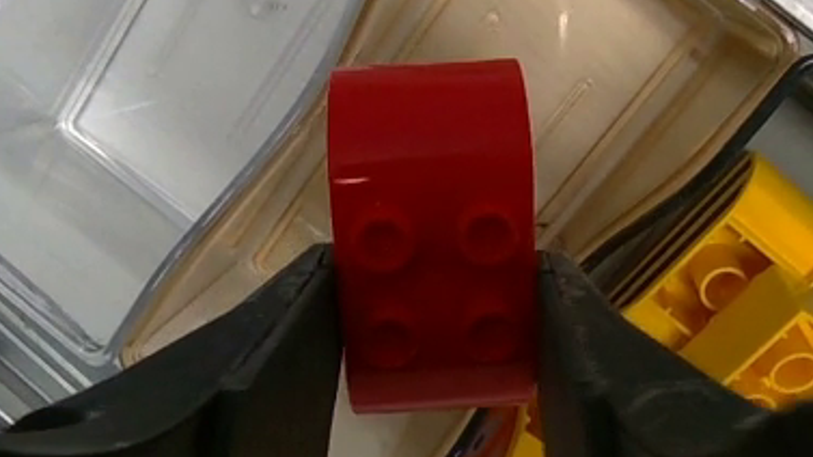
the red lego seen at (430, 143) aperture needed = 3.1 centimeters
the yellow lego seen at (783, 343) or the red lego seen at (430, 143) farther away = the yellow lego
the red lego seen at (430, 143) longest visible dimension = 5.8 centimeters
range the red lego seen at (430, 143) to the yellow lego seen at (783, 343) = 11.5 centimeters
